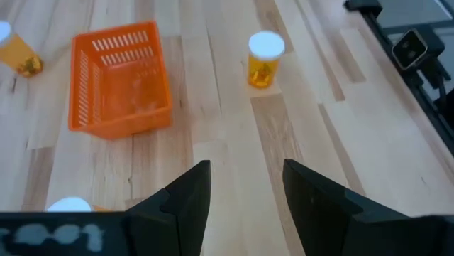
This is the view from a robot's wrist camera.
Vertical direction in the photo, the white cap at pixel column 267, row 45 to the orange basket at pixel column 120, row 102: down.
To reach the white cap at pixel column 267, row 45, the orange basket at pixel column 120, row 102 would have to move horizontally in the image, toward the right.
